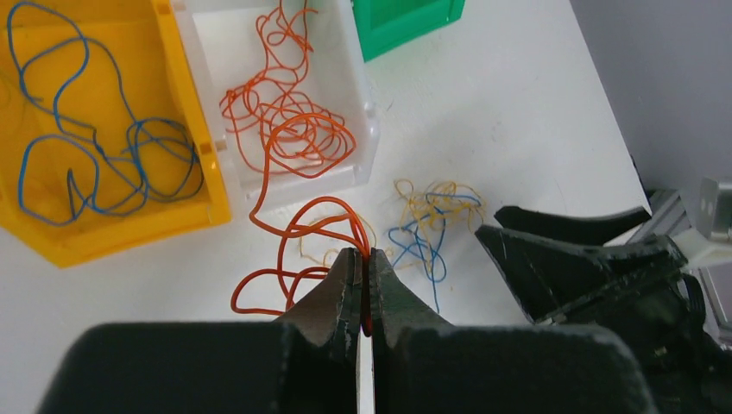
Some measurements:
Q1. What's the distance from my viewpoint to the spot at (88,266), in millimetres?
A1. roughly 297 millimetres

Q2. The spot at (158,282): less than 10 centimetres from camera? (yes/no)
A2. no

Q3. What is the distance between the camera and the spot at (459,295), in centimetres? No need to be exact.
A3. roughly 43 centimetres

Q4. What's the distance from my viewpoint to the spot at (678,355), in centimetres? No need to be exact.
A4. roughly 25 centimetres

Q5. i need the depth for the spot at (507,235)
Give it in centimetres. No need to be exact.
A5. roughly 29 centimetres

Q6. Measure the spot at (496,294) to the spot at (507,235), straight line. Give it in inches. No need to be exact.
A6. roughly 8 inches

